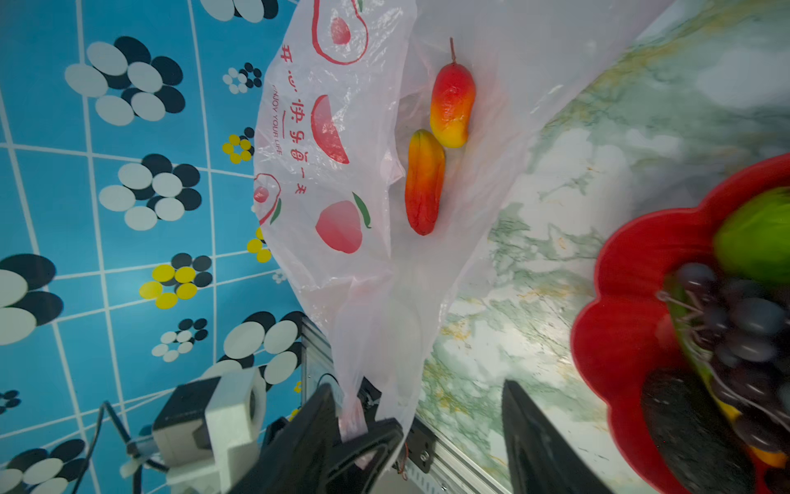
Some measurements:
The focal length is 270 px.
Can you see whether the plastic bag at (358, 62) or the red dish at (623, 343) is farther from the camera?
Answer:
That's the red dish.
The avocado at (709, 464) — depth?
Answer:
It's 0.185 meters away.
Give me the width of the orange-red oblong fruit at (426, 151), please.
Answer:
Roughly 0.044 meters.
